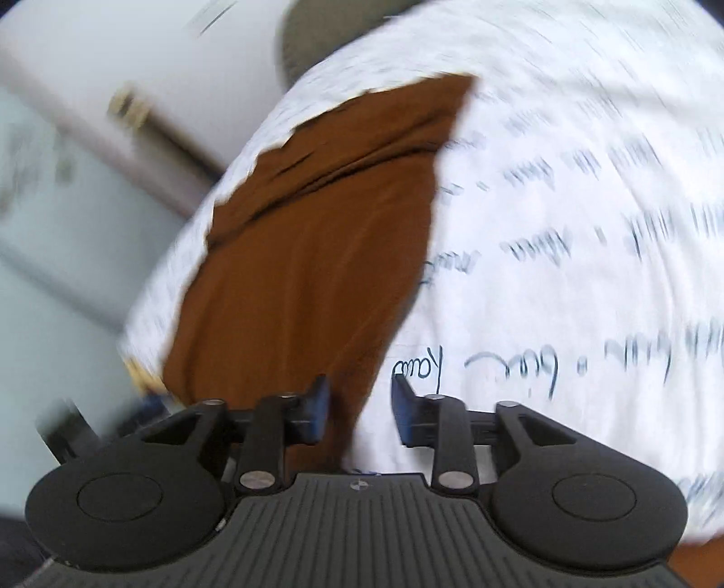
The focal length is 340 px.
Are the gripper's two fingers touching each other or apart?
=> The gripper's two fingers are apart.
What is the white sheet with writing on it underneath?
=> The white sheet is underneath a brown cloth.
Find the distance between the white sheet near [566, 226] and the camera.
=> 162 mm
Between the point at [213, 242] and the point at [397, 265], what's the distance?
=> 365 mm
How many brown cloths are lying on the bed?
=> One
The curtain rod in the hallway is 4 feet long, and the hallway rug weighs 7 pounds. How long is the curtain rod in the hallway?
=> 4 feet
